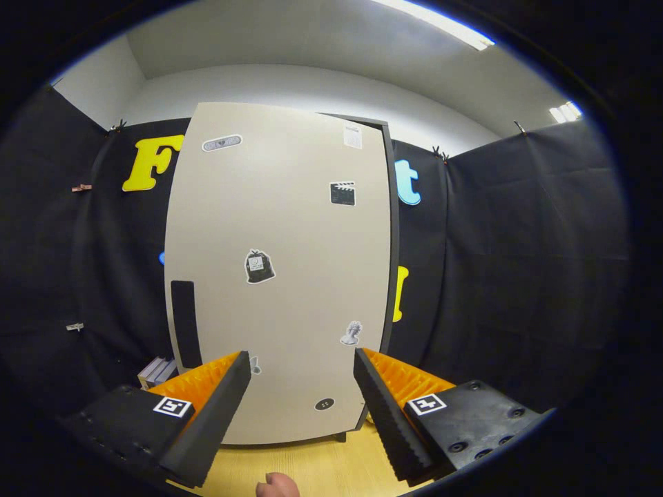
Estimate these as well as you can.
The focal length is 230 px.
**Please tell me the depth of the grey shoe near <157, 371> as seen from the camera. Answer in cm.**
36.8 centimeters

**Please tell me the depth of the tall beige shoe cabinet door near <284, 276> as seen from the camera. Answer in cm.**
29.4 centimeters

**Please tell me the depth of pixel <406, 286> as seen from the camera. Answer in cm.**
99.8 centimeters

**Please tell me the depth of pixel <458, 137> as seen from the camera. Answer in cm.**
118.4 centimeters

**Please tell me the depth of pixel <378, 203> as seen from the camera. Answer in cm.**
36.2 centimeters

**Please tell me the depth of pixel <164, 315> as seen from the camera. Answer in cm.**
65.5 centimeters

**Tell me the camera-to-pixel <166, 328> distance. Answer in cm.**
65.2 centimeters

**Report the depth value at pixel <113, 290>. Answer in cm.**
56.3 centimeters

